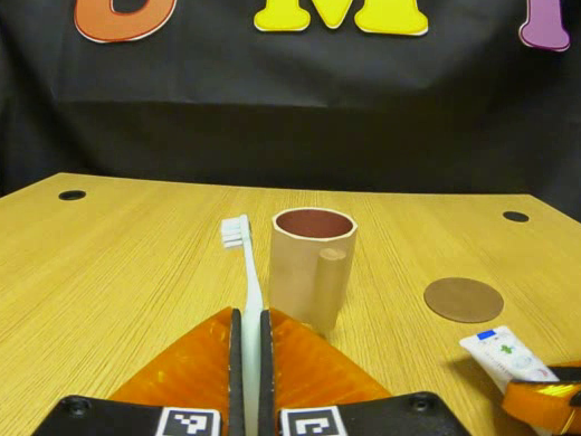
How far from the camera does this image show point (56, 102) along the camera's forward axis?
2.047 feet

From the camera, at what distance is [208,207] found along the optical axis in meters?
0.57

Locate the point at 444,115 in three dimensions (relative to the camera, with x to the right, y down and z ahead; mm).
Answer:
(307, -215, 630)

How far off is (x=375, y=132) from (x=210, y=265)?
0.44 m

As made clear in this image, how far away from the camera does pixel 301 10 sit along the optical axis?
1.845 ft

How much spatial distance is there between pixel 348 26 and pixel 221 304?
581 mm

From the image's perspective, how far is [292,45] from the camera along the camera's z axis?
59.2 cm

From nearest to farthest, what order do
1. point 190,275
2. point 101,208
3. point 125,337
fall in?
point 125,337 → point 190,275 → point 101,208

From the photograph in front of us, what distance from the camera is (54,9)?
0.54 m

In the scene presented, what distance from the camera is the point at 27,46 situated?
550mm

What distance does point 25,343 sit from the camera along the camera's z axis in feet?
0.70

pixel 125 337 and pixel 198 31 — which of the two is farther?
pixel 198 31

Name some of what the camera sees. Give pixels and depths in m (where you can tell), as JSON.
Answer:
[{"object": "cup", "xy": [312, 264], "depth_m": 0.263}, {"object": "toothbrush", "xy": [253, 300]}]

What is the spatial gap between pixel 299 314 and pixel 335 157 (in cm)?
46.1

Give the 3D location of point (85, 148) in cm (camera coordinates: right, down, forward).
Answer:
(-45.4, -16.4, 68.4)

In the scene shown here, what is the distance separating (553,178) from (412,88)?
0.42 m

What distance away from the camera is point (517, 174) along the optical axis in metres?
0.67
